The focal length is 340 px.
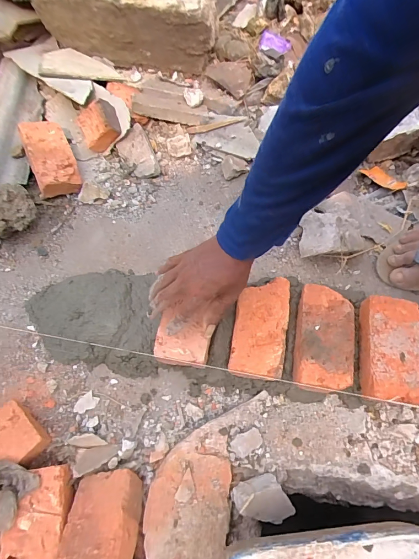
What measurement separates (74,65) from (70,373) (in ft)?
2.40

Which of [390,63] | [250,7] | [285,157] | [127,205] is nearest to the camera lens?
[390,63]

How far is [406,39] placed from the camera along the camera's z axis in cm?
22.8

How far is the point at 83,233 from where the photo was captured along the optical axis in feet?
2.29

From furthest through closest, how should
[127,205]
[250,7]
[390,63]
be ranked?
[250,7]
[127,205]
[390,63]

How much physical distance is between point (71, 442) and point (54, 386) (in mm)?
99

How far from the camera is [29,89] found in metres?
0.87

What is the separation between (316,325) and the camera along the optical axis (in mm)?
519

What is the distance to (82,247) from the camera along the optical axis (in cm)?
68.4

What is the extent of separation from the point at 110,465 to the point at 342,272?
1.668 ft

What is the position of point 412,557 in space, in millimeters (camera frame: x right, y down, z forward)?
(220, 301, 373)

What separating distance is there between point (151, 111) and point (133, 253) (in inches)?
13.68

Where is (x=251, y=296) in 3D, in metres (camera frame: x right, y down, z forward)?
(0.066, 0.026, 0.535)

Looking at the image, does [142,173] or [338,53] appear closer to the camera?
[338,53]

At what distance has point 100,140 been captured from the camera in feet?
2.45

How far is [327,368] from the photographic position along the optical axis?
0.49m

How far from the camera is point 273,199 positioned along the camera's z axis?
36.3cm

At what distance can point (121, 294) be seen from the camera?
0.58 m

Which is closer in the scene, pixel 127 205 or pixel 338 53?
pixel 338 53

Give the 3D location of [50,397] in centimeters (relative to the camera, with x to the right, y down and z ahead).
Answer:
(-25.2, 18.7, 54.5)

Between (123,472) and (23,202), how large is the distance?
492 millimetres

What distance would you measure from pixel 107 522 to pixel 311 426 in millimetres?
301

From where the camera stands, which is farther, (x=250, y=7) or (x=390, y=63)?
(x=250, y=7)
